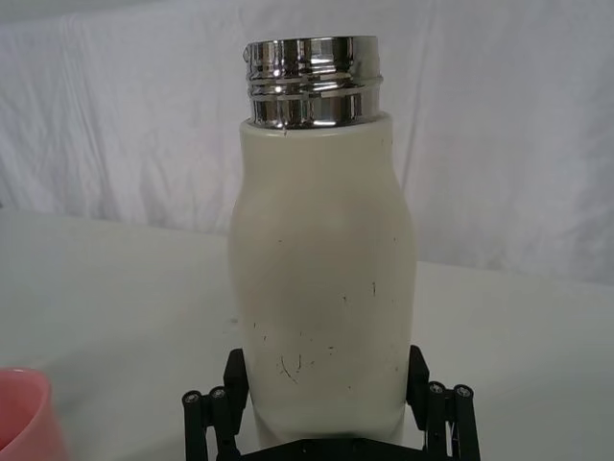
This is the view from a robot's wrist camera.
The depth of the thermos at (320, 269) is 11.4 cm.
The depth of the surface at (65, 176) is 70.1 cm.
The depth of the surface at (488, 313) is 35.0 cm.
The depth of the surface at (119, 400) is 28.1 cm.
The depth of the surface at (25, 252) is 53.6 cm.
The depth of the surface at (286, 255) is 11.4 cm.
